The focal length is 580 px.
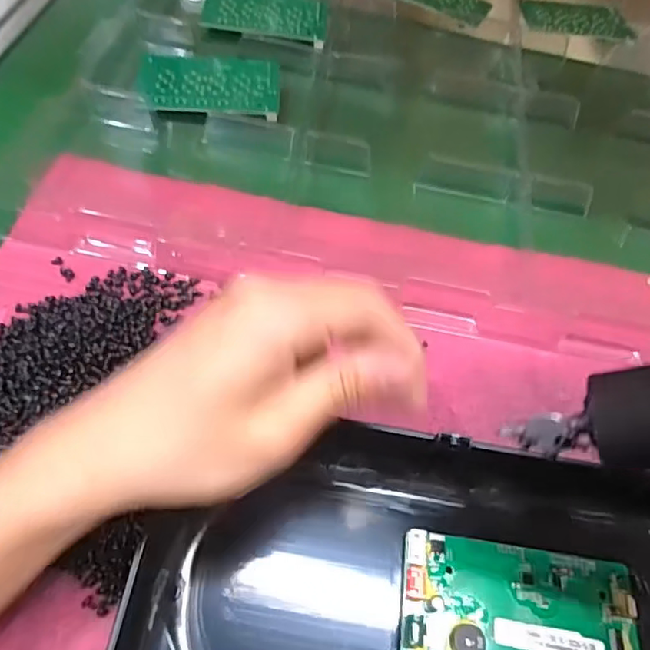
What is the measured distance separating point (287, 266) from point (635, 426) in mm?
231

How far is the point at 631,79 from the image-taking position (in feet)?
1.757

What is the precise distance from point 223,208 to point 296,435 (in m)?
0.224

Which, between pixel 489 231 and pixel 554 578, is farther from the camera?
pixel 489 231

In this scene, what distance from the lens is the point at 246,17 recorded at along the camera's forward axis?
48.9cm

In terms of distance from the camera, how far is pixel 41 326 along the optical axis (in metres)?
0.309

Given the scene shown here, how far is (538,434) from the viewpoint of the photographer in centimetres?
20.4

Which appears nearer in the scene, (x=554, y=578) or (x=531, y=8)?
(x=554, y=578)

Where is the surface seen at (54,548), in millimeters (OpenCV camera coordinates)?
(-92, 76, 192)

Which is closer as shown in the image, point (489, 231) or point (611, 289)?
point (611, 289)

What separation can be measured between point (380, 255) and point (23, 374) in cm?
22.0

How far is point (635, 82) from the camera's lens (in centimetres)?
53.5

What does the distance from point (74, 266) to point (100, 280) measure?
0.063ft

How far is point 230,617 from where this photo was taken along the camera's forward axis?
0.833 ft

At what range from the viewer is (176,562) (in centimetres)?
25.3

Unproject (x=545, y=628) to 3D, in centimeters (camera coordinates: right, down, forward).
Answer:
(9.9, 13.6, 26.0)

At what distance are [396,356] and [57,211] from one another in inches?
10.40

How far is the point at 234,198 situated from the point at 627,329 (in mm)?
258

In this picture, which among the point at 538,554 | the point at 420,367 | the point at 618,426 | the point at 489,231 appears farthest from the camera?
the point at 489,231

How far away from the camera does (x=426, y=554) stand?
26.8 centimetres

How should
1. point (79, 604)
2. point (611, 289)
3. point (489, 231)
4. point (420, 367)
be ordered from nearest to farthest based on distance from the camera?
point (420, 367) < point (79, 604) < point (611, 289) < point (489, 231)

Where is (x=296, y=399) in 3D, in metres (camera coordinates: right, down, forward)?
(-0.010, 0.025, 0.194)

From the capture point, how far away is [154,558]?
0.248 meters
